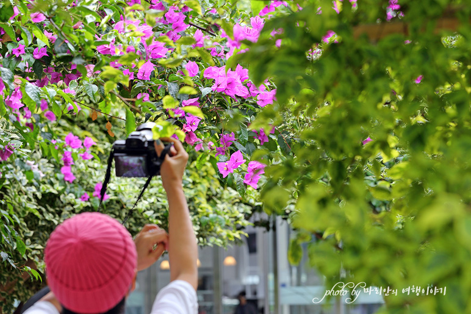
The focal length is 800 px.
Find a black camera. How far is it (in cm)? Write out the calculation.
Pixel: (137, 153)
Opposite edges: (130, 176), (148, 122)
Span in pixels = sqrt((148 - 130)^2 + (176 - 122)^2) = 57 px
True span ≈ 9.5 cm
Depth = focal length * true span / span in pixels = 800 * 9.5 / 57 = 133.3 cm
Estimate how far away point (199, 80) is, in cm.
181.2
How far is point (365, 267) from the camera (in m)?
0.992
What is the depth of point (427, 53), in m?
1.084
